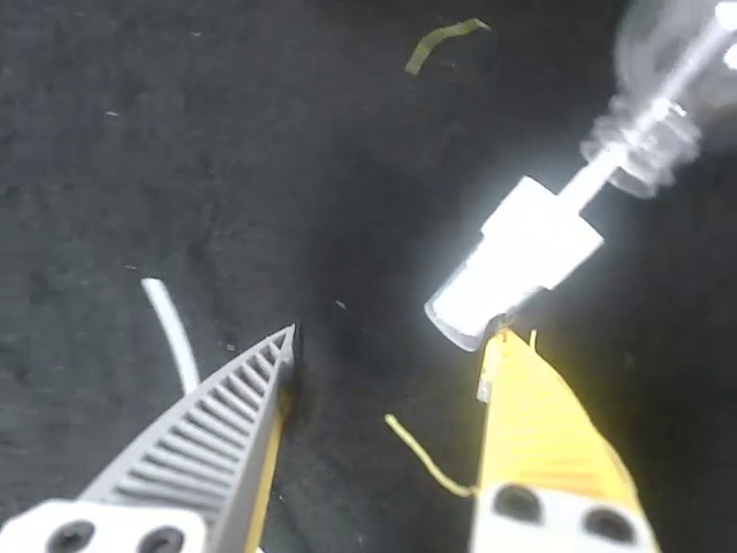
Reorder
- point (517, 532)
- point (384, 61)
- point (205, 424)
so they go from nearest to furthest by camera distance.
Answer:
point (517, 532) < point (205, 424) < point (384, 61)

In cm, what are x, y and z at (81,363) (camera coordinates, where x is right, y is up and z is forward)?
(-7.8, -2.7, 14.9)

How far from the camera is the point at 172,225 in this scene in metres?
0.14

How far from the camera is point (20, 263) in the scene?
0.15 m

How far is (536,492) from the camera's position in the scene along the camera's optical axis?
0.08 m

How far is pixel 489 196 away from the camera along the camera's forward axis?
141 millimetres

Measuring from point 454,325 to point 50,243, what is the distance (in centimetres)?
11.3

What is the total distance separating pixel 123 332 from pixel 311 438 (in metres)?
0.06

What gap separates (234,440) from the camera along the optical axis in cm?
9.3

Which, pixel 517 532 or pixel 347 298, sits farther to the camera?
pixel 347 298

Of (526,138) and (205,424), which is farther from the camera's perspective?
(526,138)

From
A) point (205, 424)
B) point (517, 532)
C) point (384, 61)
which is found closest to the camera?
point (517, 532)

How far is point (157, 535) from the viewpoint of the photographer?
0.07 metres

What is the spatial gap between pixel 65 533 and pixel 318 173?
3.89 inches

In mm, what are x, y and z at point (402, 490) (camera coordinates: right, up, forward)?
(13, -63, 150)

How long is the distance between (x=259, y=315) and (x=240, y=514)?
2.67 inches

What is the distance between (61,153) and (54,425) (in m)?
0.08

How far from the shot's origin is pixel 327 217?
143mm

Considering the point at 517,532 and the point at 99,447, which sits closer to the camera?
the point at 517,532

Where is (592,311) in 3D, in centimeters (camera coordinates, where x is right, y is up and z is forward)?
(6.5, -1.2, 14.4)

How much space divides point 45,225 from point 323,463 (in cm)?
10.2

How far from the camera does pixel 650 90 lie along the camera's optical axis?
12.4cm

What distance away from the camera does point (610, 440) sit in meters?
0.15
